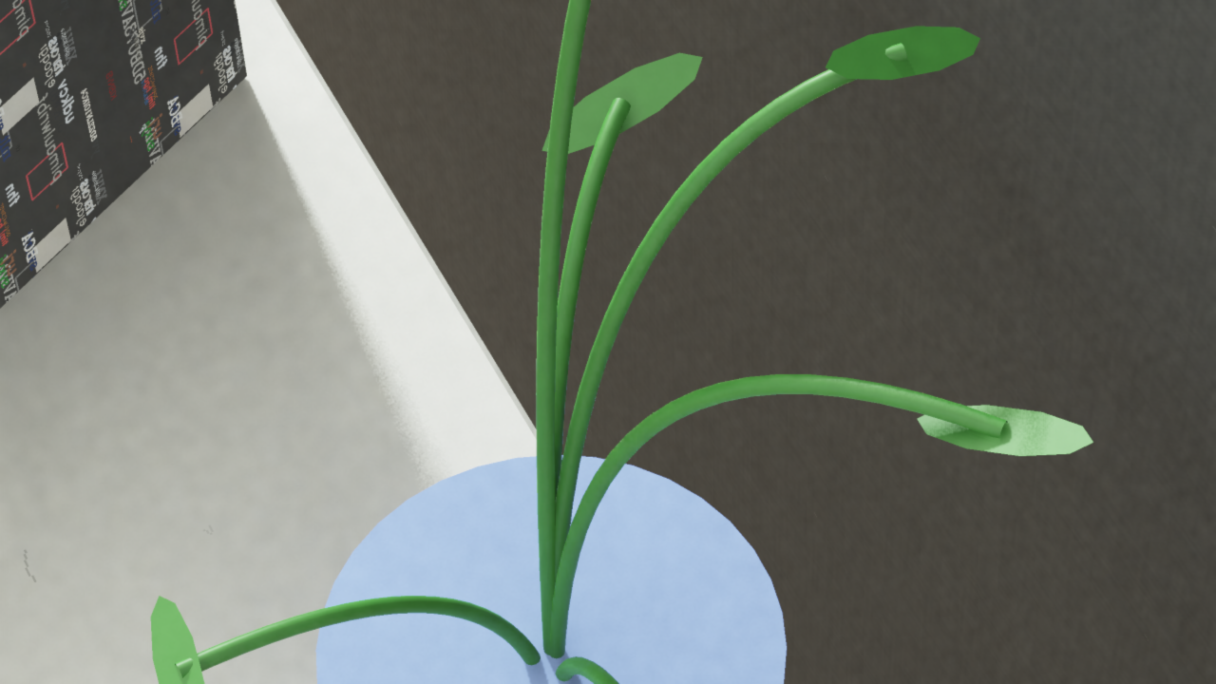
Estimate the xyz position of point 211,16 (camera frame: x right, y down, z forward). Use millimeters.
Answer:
(-113, -93, 1078)

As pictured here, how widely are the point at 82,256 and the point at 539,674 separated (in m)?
0.261

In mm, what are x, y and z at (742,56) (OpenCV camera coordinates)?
(44, -94, 1241)

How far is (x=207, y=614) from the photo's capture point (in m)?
1.003

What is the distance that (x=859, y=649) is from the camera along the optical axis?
1.384m

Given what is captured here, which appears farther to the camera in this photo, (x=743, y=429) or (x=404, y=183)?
(x=404, y=183)

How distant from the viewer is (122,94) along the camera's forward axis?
1.060 meters

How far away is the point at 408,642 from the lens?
0.881 metres

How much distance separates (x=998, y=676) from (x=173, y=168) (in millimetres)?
338

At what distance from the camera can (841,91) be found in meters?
1.166

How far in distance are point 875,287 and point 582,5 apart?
0.517 meters

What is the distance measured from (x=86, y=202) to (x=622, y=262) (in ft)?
1.413

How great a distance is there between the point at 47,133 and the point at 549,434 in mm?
282

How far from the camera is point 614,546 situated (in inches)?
35.23

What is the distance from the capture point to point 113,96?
41.60 inches

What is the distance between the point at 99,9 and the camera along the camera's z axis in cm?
102.8

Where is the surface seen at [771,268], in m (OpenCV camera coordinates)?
(0.056, -0.025, 1.301)

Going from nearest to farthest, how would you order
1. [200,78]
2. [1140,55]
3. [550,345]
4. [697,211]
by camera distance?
[550,345], [1140,55], [200,78], [697,211]

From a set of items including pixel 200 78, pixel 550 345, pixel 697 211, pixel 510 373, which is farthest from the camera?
pixel 510 373

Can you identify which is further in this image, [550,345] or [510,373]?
[510,373]

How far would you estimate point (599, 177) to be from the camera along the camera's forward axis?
79.3 centimetres

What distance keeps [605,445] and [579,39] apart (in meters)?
0.911

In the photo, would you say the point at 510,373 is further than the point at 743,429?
Yes
